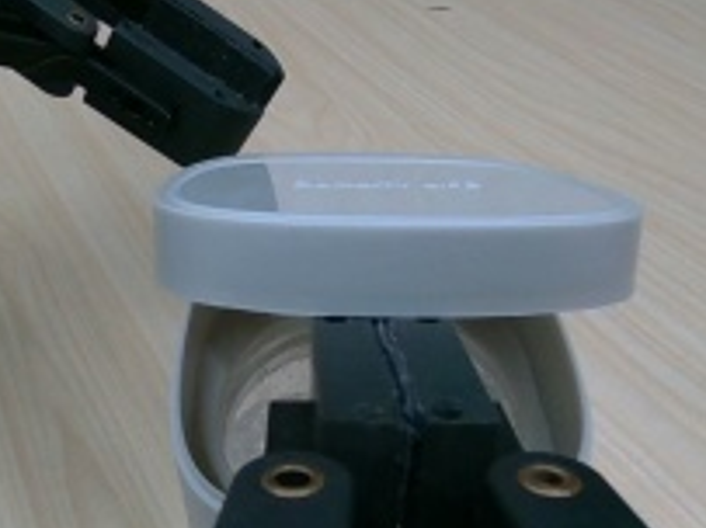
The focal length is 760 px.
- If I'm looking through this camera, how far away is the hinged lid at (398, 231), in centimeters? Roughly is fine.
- Approx. 10 cm
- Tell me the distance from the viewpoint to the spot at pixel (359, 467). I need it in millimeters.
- Approx. 77 mm
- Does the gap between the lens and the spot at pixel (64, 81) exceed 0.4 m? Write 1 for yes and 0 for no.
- 0
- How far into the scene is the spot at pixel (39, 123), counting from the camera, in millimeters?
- Approx. 385 mm
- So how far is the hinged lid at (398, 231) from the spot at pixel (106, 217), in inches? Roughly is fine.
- Approx. 10 in
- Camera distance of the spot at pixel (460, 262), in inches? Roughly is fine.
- Approx. 4 in
